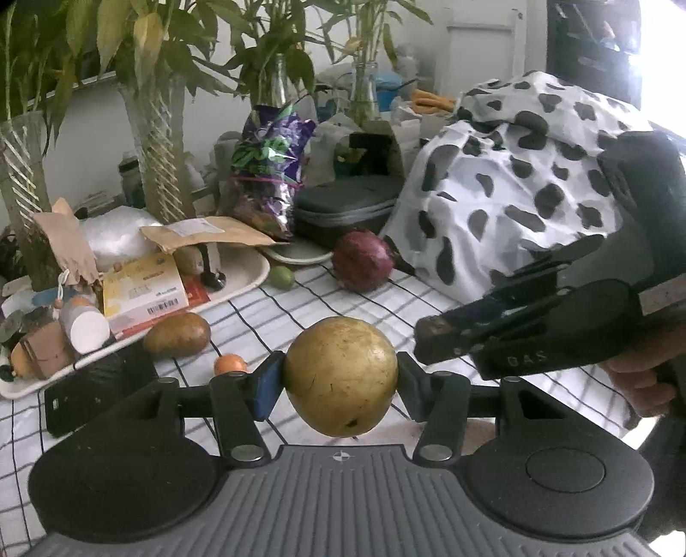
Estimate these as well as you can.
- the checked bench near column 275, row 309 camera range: 373mm.
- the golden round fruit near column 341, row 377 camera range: 116mm.
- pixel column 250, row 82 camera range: 489mm.
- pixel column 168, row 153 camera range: 391mm.
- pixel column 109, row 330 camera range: 292mm.
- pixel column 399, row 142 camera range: 550mm.
